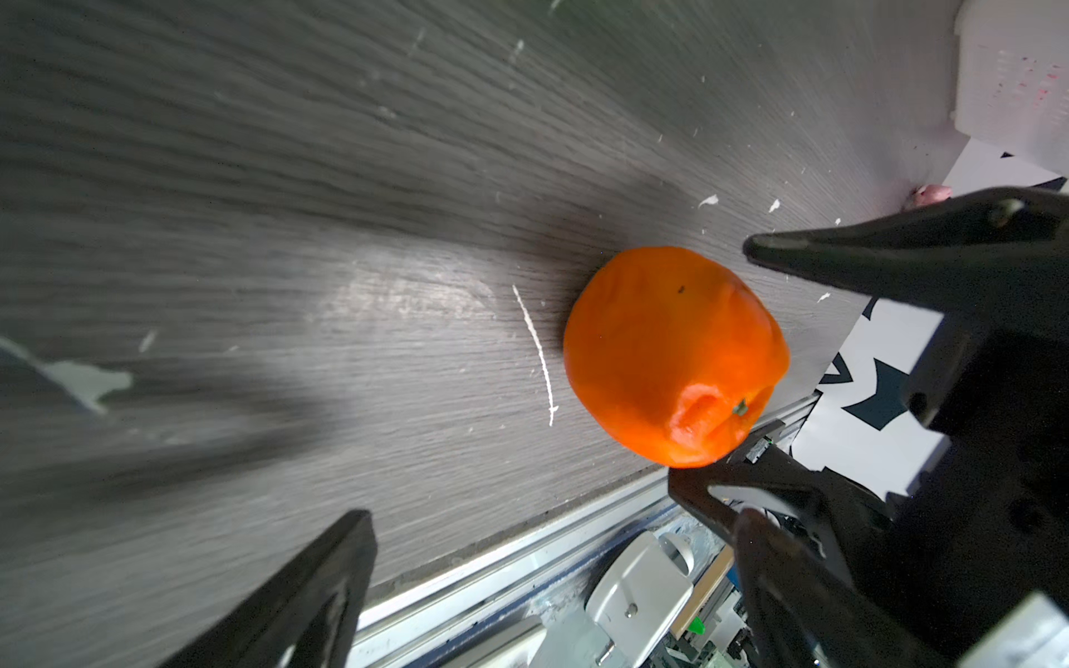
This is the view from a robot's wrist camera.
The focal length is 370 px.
<question>Estimate the camera's range to the bare bumpy-skinned orange.</question>
<answer>0.109 m</answer>
<question>I'm curious how wide the bare bumpy-skinned orange is.</question>
<answer>0.071 m</answer>
